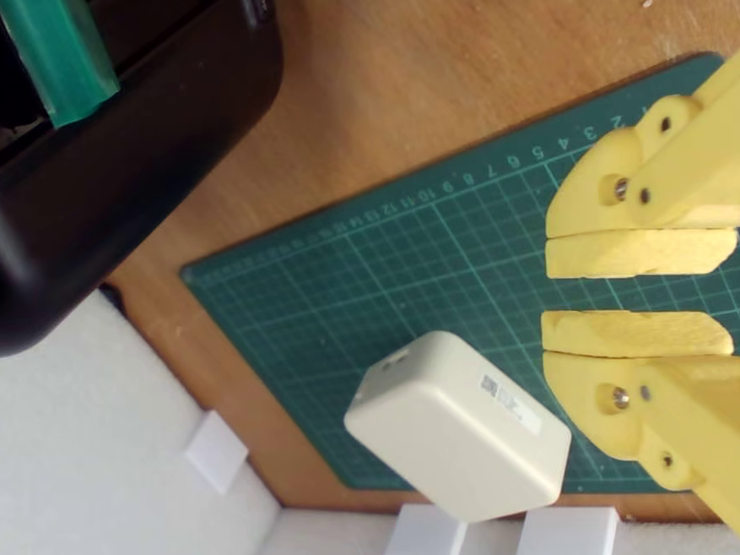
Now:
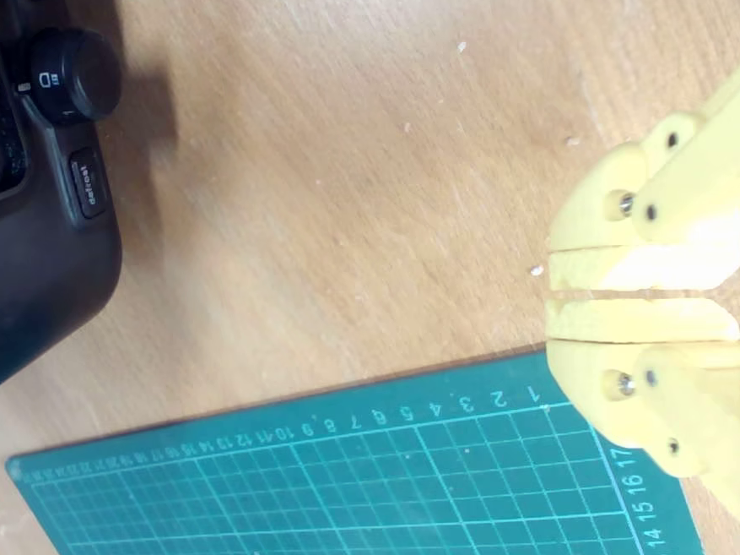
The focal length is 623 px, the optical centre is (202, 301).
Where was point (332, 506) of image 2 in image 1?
[470, 250]
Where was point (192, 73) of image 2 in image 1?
out of view
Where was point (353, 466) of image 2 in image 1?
[490, 211]
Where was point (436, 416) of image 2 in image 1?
[564, 149]
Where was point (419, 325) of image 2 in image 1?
[548, 71]
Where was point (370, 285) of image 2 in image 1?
[504, 42]
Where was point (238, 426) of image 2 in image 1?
[384, 197]
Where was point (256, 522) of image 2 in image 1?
[401, 278]
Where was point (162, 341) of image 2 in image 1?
[313, 135]
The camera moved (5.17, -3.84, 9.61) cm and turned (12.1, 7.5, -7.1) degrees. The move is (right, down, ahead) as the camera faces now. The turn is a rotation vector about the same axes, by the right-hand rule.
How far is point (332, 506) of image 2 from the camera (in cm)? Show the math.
In image 1: (470, 250)
Lens distortion: small
Corrected for the turn = (470, 250) rotated by (-12.1, -7.5, 7.1) degrees = (376, 409)
Disparity in y = 409 − 506 = -97 px
Pixels from centre = 409 − 301 = 108 px
Depth = (focal length × move down − pixels from centre × move ahead) ÷ disparity = (623 × (-3.84) − 108 × 9.61) ÷ (-97) = (-2392.32 − 1037.88) ÷ (-97) = -3430.2 ÷ (-97) = 35.4 cm
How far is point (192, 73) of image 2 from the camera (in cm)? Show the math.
In image 1: out of view, so can't triangulate
Estimated depth ≈ 29.6 cm
